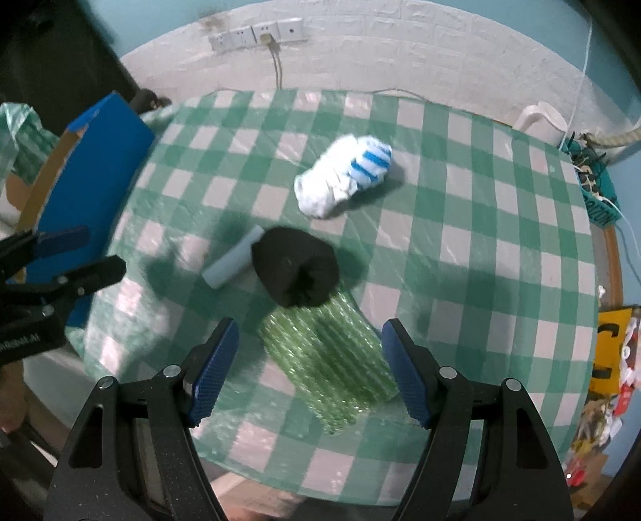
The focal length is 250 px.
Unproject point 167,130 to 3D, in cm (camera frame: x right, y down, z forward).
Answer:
(-19.9, -18.1, 26.9)

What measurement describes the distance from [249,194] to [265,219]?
1.39 inches

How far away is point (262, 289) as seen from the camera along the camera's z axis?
21.0cm

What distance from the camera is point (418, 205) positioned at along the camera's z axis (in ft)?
0.699

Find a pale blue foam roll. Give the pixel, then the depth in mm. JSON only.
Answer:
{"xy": [234, 263], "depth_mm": 207}

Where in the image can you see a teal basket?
(592, 180)

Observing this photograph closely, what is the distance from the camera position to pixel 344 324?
18.3cm

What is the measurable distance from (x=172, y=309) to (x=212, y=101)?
0.276 metres

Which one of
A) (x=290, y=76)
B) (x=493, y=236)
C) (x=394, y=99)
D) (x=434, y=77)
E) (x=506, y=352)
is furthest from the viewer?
(x=290, y=76)

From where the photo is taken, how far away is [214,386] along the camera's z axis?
77 millimetres

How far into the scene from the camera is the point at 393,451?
142 millimetres

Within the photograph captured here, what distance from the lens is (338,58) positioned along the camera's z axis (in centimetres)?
58.9

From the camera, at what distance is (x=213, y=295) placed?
0.212m

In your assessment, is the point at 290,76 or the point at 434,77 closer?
the point at 434,77

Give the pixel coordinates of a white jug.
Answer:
(540, 116)

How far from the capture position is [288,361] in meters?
0.173

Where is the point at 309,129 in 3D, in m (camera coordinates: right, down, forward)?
(-0.001, -0.144, 0.246)

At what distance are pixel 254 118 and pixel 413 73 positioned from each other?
2.129ft

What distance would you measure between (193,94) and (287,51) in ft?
1.619

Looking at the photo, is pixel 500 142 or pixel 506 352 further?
pixel 500 142
